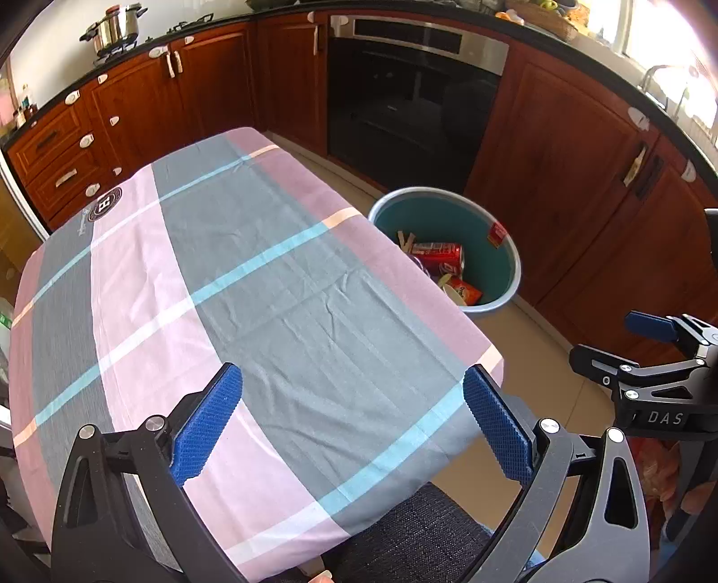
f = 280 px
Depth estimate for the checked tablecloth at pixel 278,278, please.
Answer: Approximately 0.248 m.
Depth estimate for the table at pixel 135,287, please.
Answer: Approximately 0.235 m.
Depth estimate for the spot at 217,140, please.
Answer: Approximately 0.415 m.
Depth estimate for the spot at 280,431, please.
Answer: Approximately 0.175 m.
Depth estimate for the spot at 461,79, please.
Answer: Approximately 0.472 m.
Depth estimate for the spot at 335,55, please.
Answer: Approximately 0.664 m.
